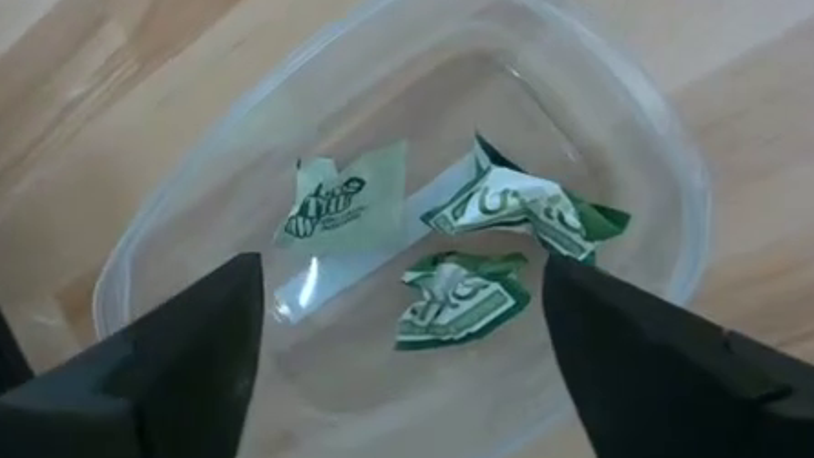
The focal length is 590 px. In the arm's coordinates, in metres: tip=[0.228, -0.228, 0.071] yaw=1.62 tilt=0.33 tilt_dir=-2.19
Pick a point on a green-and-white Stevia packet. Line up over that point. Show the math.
Green-and-white Stevia packet: pixel (344, 218)
Where the gripper would land: (446, 209)
Error right in the image ≈ -0.031 m
Error up in the image ≈ -0.004 m
Image right, in the arm's axes = (cos(yaw), sin(yaw)) = (cos(1.62), sin(1.62)) = (-0.049, 0.999)
Image up, in the arm's axes = (-sin(yaw), cos(yaw)) = (-0.999, -0.049)
Move = error right · image right + error up · image up = -0.031 · (-0.049, 0.999) + (-0.004) · (-0.999, -0.049) = (0.006, -0.031) m
New position = tip + move = (0.228, -0.228) + (0.006, -0.031) = (0.234, -0.259) m
Length of the move = √(0.006² + (-0.031)²) = 0.032 m
Lined up already (within 0.02 m)? 0.032 ≥ 0.02, so no
